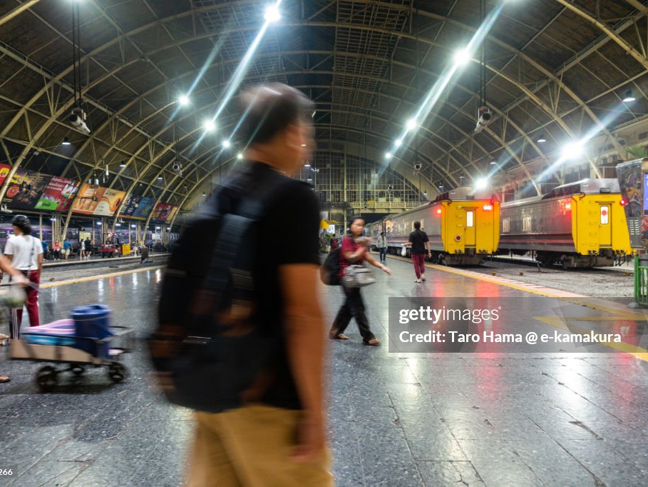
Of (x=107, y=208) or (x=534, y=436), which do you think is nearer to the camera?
(x=534, y=436)

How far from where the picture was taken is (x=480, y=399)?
354 centimetres

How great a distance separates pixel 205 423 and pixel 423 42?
85.8 feet

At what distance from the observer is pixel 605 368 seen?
4.39 meters

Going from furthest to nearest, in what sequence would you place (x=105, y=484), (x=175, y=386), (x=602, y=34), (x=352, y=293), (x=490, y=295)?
(x=602, y=34), (x=490, y=295), (x=352, y=293), (x=105, y=484), (x=175, y=386)

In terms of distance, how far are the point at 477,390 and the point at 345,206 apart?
1716 inches

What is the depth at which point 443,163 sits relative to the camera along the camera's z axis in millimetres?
40489

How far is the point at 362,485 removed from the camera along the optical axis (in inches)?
90.4

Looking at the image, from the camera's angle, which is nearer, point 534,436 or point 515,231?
point 534,436

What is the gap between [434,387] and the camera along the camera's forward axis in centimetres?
386

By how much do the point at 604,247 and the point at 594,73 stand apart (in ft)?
32.4

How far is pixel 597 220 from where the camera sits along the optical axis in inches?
611

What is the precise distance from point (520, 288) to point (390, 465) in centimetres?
912

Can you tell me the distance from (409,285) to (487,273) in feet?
19.0

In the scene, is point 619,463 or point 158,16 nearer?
point 619,463

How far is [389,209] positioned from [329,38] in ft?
81.8

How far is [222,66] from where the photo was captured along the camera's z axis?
25.4m

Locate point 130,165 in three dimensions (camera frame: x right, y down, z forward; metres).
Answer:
(-16.54, -6.65, 34.29)

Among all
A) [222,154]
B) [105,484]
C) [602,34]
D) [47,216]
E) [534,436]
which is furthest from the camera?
[222,154]

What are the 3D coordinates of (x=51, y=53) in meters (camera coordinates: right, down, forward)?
(-13.06, -9.11, 19.22)

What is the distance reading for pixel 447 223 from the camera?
59.9 ft

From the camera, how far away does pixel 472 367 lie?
447cm

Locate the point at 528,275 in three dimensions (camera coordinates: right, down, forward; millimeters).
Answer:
(7376, 1145, 14752)
